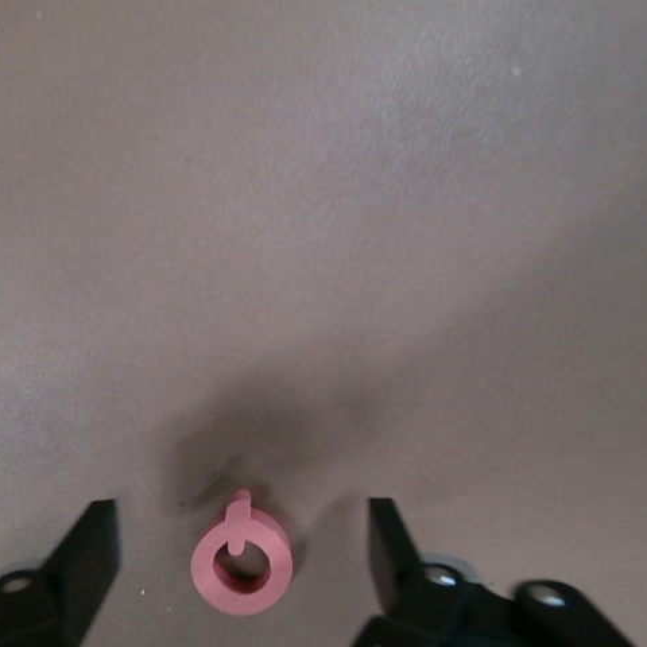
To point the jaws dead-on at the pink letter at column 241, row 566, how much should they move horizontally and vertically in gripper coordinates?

Left by 0.1cm; down by 2.3cm.

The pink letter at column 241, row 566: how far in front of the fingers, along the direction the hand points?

Roughly 0.9cm.

